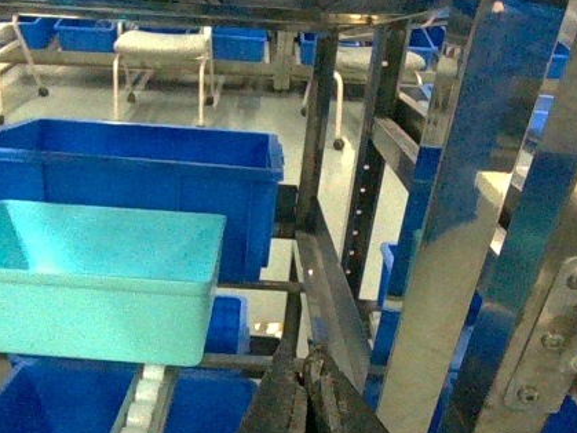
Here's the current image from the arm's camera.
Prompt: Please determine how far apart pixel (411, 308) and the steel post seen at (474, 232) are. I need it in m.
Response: 0.054 meters

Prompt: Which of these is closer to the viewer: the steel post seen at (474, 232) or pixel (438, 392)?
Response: the steel post seen at (474, 232)

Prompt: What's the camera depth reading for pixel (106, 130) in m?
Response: 1.054 meters

